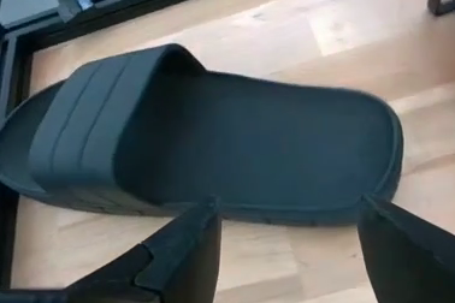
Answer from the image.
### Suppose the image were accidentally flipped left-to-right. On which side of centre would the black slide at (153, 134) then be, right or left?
right

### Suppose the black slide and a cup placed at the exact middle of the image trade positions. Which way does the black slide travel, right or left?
right

